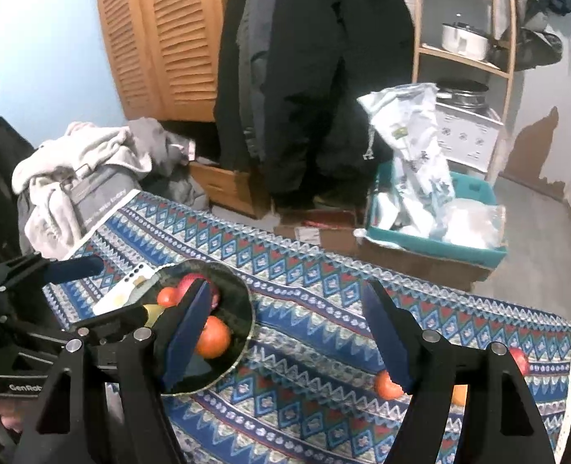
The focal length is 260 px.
Point to a patterned tablecloth.
(317, 302)
